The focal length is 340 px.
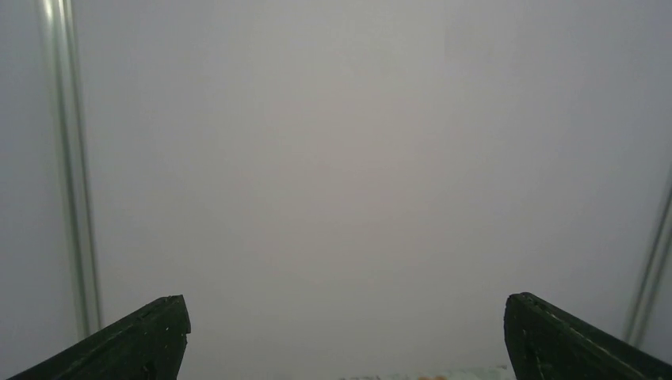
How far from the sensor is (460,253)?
718 millimetres

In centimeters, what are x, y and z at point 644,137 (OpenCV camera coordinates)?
(65.4, -11.0, 72.3)

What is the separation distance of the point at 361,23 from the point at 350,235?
37.8 cm

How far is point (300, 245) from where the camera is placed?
652mm

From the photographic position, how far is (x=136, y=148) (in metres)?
0.561

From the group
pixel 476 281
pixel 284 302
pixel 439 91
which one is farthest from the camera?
pixel 476 281

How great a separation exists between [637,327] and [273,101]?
3.295 feet

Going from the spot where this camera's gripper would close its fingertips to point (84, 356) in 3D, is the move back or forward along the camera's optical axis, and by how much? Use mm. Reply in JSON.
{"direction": "back", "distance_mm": 34}

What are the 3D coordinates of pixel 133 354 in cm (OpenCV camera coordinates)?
(-4.4, 3.6, 7.3)

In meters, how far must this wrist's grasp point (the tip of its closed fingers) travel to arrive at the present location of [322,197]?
0.541

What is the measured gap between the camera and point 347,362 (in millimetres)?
741

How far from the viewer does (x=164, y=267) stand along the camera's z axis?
24.35 inches

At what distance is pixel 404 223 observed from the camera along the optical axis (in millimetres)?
677

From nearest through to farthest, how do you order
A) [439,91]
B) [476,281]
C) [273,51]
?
[273,51] → [439,91] → [476,281]

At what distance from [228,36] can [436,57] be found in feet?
1.157

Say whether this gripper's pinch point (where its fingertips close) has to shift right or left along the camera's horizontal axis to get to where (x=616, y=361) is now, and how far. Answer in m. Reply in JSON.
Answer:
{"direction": "right", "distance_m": 0.045}

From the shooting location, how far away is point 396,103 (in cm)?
61.2

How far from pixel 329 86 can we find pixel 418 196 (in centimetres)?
26.8

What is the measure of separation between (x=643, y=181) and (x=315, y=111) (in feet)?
2.441

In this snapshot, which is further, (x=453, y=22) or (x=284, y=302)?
(x=284, y=302)

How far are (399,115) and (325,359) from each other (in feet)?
1.735

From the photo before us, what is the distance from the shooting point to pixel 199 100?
1.832 ft

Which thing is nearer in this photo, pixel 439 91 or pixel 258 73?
pixel 258 73

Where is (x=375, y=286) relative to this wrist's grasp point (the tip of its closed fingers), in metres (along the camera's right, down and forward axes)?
(0.076, 0.165, 0.609)

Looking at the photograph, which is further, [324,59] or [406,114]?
[406,114]

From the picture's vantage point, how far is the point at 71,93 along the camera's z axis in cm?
51.0

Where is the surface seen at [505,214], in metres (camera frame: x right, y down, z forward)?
(0.351, 0.052, 0.712)
